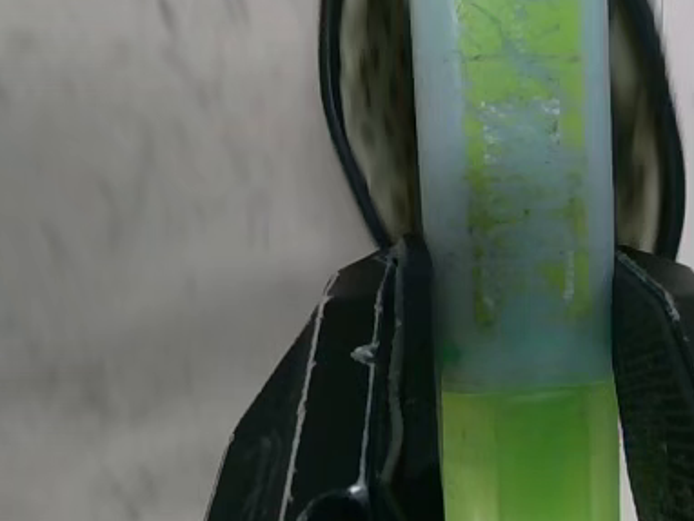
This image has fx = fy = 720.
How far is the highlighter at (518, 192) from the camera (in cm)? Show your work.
Actual size ≈ 2.4 cm
Edges: (420, 197), (612, 189)
Size in the image = sqrt((612 - 420)^2 + (197 - 189)^2) = 192 px
Depth = focal length * actual size / size in the image = 720 * 2.4 / 192 = 9.0 cm
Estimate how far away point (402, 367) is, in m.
0.067
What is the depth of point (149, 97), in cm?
16.3
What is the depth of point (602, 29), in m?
0.090
